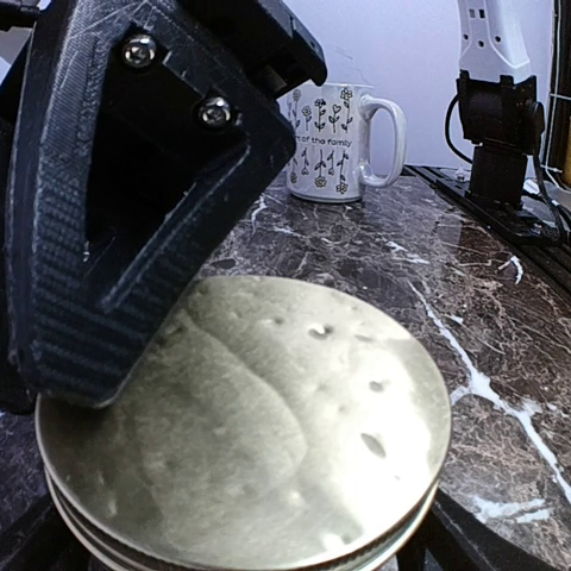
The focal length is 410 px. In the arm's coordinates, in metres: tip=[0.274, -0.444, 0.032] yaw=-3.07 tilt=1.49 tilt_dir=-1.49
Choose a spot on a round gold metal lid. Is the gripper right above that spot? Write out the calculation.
Round gold metal lid: pixel (275, 434)
Where the gripper would land: (242, 504)
Offset right in the picture ≈ 0.006 m
Offset up in the picture ≈ -0.010 m, after correcting for the viewing angle (in raw pixels, the point is above the landing spot)
Picture right, in the arm's axes = (cos(yaw), sin(yaw)) = (cos(-3.07), sin(-3.07)) = (-0.997, -0.072)
Picture up, in the arm's axes = (-sin(yaw), cos(yaw)) = (0.072, -0.997)
Move = offset right × picture right + offset up × picture up = 0.006 × (-0.997, -0.072) + (-0.010) × (0.072, -0.997) = (-0.007, 0.010) m
New position = tip + move = (0.274, -0.444) + (-0.007, 0.010) = (0.267, -0.434) m
Distance to move = √((-0.007)² + 0.010²) = 0.012 m
Lined up (within 0.02 m)? 0.012 < 0.02, so yes
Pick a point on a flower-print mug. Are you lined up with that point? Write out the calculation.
Flower-print mug: pixel (331, 115)
Where the gripper would land: (242, 504)
Offset right in the picture ≈ 0.089 m
Offset up in the picture ≈ 0.326 m
Picture right, in the arm's axes = (cos(yaw), sin(yaw)) = (cos(-3.07), sin(-3.07)) = (-0.997, -0.072)
Picture up, in the arm's axes = (-sin(yaw), cos(yaw)) = (0.072, -0.997)
Move = offset right × picture right + offset up × picture up = 0.089 × (-0.997, -0.072) + 0.326 × (0.072, -0.997) = (-0.065, -0.331) m
New position = tip + move = (0.274, -0.444) + (-0.065, -0.331) = (0.209, -0.775) m
Distance to move = √((-0.065)² + (-0.331)²) = 0.337 m
Lined up (within 0.02 m)? 0.337 ≥ 0.02, so no
